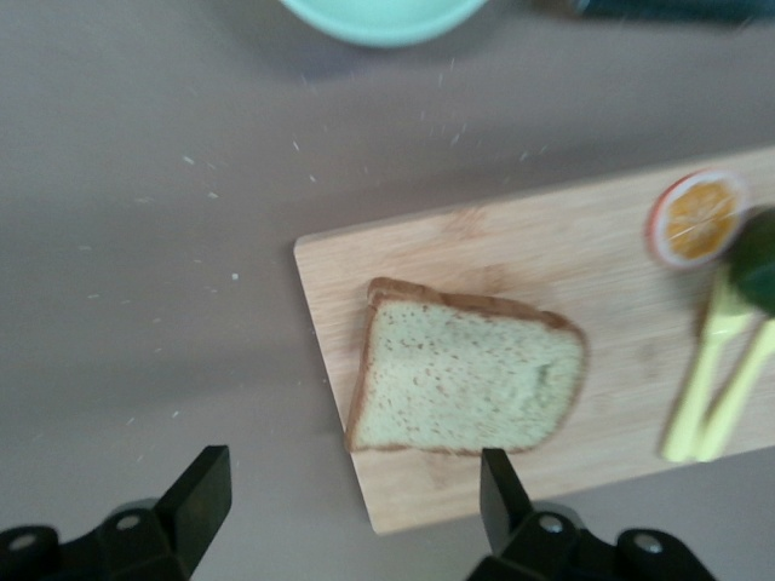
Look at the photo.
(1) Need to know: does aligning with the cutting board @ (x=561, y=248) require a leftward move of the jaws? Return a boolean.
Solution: false
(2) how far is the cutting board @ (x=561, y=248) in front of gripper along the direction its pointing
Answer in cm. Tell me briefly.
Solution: The axial distance from the jaws to the cutting board @ (x=561, y=248) is 11.7cm.
